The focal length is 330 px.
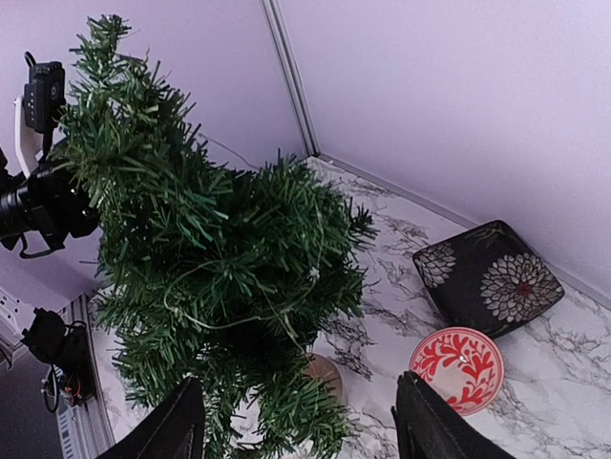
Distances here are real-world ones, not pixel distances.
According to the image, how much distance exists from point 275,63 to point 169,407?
0.839m

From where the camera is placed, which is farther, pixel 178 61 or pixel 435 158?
pixel 178 61

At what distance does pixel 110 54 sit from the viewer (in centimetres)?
15.1

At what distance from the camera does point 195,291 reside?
164 millimetres

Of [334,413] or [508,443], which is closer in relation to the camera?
[334,413]

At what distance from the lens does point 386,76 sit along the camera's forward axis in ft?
1.826

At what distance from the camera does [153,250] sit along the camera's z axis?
156 mm

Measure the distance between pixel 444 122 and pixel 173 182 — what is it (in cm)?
50.4

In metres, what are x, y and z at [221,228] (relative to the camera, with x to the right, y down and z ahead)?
(-0.038, 0.000, 0.161)

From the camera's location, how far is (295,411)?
0.580 feet

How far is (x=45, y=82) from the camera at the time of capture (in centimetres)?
18.3

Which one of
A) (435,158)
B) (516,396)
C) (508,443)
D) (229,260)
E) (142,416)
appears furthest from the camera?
(435,158)

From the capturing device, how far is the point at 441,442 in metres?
0.060

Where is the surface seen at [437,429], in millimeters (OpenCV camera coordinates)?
(33, 48, 63)

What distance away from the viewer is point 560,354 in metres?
0.327

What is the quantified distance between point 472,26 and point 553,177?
0.805ft

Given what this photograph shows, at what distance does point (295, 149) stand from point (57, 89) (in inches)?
29.47

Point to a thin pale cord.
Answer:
(219, 324)
